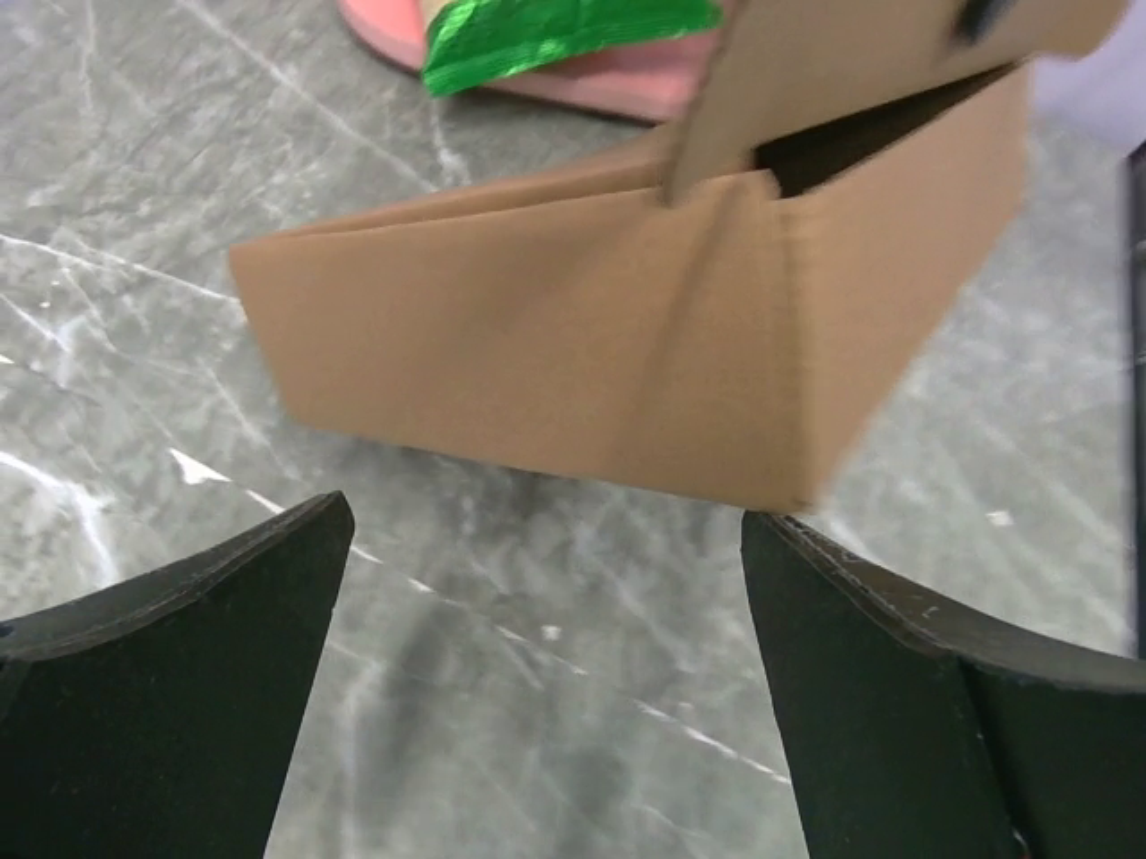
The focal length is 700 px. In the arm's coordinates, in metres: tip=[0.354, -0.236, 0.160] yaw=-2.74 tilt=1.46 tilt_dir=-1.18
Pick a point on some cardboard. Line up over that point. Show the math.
Cardboard: at (683, 312)
Going straight down, the gripper lands at: (493, 681)
Offset right in the image: about 0.019 m
Offset up in the image: about 0.022 m
Image right, in the arm's axes = (cos(yaw), sin(yaw)) = (cos(-2.74), sin(-2.74)) = (-0.920, -0.391)
Image up, in the arm's axes = (-sin(yaw), cos(yaw)) = (0.391, -0.920)
Move = offset right * image right + offset up * image up = 0.019 * (-0.920, -0.391) + 0.022 * (0.391, -0.920) = (-0.009, -0.028) m
Goal = tip + move = (0.354, -0.236) + (-0.009, -0.028) = (0.345, -0.264) m
Length of the move = sqrt((-0.009)^2 + (-0.028)^2) = 0.029 m
Lined up before moving (within 0.02 m)? 0.029 >= 0.02, so no
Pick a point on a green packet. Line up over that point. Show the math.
Green packet: at (478, 40)
Going straight down, the gripper lands at: (493, 681)
Offset right in the image: about -0.039 m
Offset up in the image: about 0.325 m
Image right, in the arm's axes = (cos(yaw), sin(yaw)) = (cos(-2.74), sin(-2.74)) = (-0.920, -0.391)
Image up, in the arm's axes = (-sin(yaw), cos(yaw)) = (0.391, -0.920)
Move = offset right * image right + offset up * image up = -0.039 * (-0.920, -0.391) + 0.325 * (0.391, -0.920) = (0.163, -0.284) m
Goal = tip + move = (0.354, -0.236) + (0.163, -0.284) = (0.517, -0.520) m
Length of the move = sqrt(0.163^2 + (-0.284)^2) = 0.327 m
Lined up before moving (within 0.02 m)? 0.327 >= 0.02, so no
